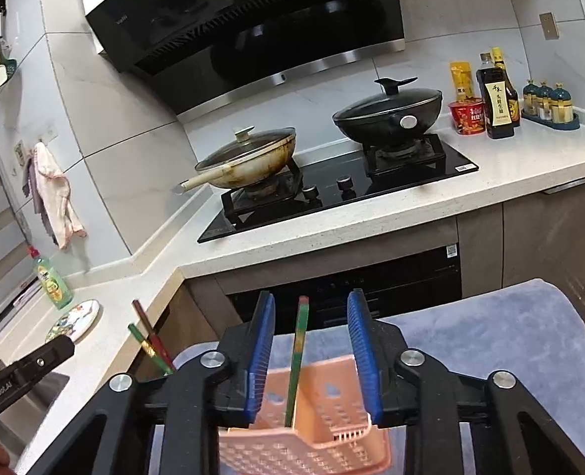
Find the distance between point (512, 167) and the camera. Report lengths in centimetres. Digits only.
57.6
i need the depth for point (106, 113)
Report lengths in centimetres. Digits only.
74.5
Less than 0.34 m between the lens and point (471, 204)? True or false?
false
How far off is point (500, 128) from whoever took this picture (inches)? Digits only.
28.8
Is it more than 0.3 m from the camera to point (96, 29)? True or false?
true
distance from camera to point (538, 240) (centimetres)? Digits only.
58.7
